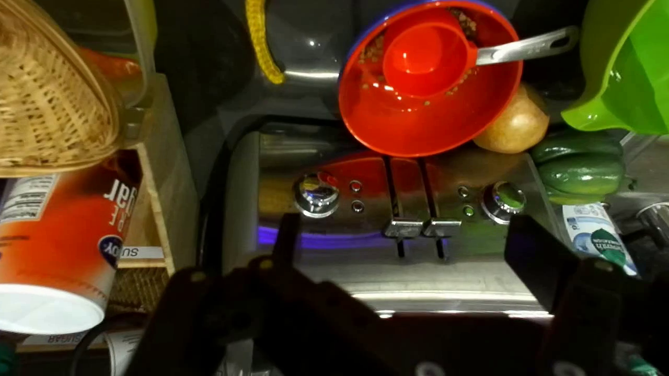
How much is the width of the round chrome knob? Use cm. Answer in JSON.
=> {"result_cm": 3.4}
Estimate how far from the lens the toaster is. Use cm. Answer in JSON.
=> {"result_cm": 28.4}
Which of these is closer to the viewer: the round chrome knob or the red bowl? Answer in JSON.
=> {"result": "round chrome knob"}
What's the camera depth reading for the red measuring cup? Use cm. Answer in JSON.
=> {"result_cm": 30.3}
